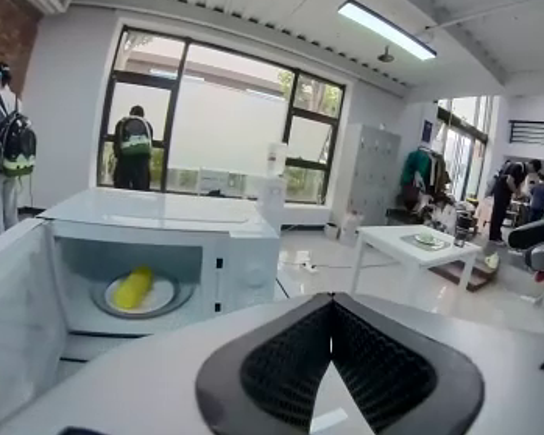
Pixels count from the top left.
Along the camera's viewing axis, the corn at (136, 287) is 0.52 m out.
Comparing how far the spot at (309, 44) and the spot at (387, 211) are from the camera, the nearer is the spot at (309, 44).
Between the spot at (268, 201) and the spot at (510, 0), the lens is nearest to the spot at (510, 0).
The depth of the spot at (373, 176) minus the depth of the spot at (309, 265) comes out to 0.74 m.
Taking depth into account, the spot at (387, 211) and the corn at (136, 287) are 4.15 m apart.
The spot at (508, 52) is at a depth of 1.41 m.
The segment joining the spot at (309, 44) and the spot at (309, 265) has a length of 3.14 m.
